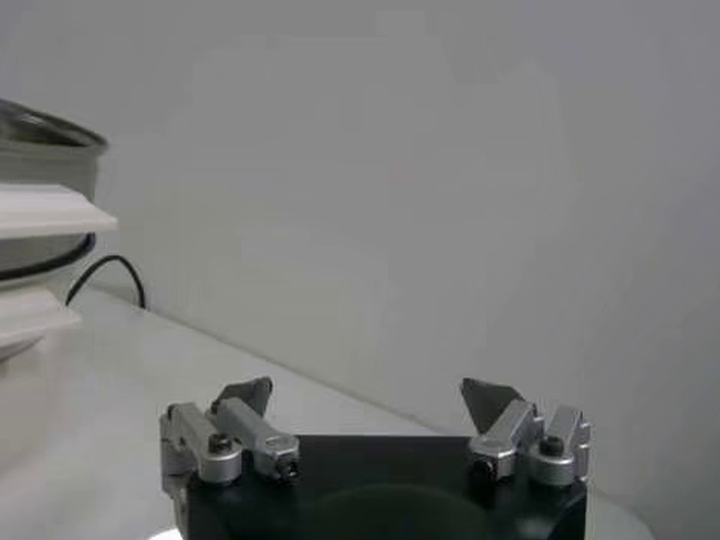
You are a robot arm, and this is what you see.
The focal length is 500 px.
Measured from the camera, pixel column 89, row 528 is 0.30 meters away.
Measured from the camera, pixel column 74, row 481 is 0.34 meters away.
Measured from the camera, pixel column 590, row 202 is 0.48 meters away.
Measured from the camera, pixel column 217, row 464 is 0.14 meters away.
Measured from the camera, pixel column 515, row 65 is 0.48 meters away.
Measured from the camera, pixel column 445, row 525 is 0.13 meters away.
